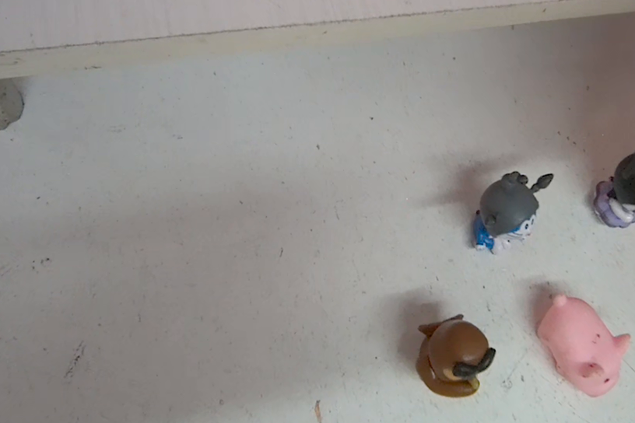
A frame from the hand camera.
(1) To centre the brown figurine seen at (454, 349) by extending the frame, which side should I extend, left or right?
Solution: right
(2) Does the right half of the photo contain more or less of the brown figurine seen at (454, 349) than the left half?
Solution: more
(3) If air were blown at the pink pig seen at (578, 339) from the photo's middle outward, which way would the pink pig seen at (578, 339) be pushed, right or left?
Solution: right
